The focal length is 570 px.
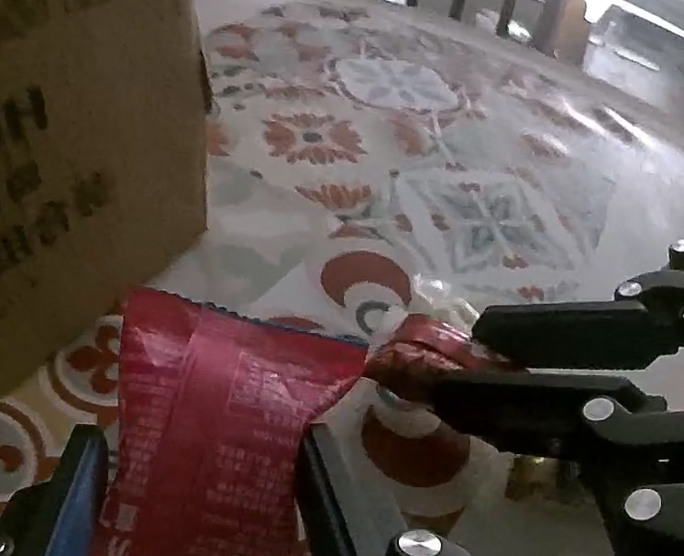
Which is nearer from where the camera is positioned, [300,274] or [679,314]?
[679,314]

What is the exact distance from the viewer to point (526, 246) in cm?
24.1

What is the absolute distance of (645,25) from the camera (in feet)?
10.066

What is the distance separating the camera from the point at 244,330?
131 mm

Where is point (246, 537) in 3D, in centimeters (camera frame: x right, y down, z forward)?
(-1.8, 5.3, 10.6)

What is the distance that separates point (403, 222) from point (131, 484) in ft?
0.548

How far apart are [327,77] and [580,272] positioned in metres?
0.190

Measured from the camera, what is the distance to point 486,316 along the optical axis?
0.159 meters

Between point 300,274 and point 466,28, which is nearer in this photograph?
point 300,274

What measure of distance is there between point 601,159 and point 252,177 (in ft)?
0.683

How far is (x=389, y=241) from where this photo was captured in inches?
9.08

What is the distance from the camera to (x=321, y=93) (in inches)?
12.43

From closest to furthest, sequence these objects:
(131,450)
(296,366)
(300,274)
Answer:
1. (131,450)
2. (296,366)
3. (300,274)

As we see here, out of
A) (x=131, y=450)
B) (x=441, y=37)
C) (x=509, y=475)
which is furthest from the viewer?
(x=441, y=37)

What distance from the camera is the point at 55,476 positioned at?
0.088 m

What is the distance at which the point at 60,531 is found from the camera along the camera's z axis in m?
0.074

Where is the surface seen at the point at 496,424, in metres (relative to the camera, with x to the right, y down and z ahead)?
(0.038, 0.034, 0.129)

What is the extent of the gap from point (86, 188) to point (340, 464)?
0.102 metres

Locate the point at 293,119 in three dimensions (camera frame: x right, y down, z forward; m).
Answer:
(-0.023, -0.084, 0.291)

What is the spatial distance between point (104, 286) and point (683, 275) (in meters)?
0.179

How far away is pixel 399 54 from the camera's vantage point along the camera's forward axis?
1.217 ft

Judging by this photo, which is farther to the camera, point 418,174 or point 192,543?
point 418,174

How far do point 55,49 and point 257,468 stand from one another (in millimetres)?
106
